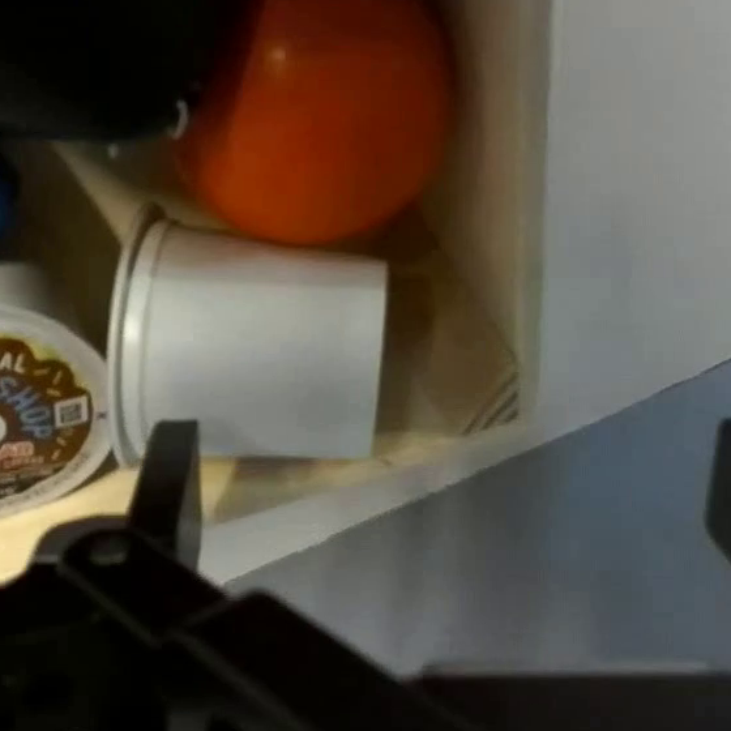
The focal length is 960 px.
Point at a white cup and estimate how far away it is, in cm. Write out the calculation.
Pixel: (244, 319)
Endpoints: (110, 332), (381, 353)
Span in pixels = √((381 - 110)² + (353 - 332)²) = 272 px
Real span ≈ 4.7 cm
Distance = focal length · real span / span in pixels = 960 · 4.7 / 272 = 16.6 cm
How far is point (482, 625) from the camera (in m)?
0.438
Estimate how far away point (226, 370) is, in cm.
16.7
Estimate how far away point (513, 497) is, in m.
0.471
